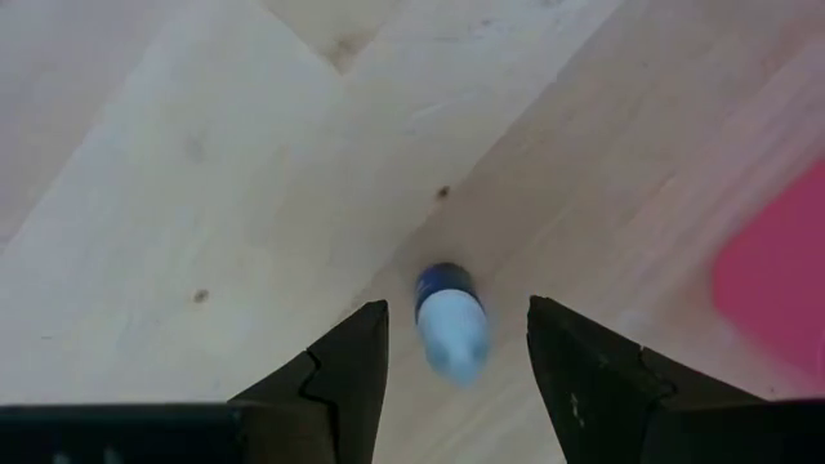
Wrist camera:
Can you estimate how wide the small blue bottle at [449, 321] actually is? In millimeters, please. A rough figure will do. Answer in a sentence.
I'd estimate 17 mm.
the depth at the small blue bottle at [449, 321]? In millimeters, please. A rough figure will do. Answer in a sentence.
That's 97 mm.
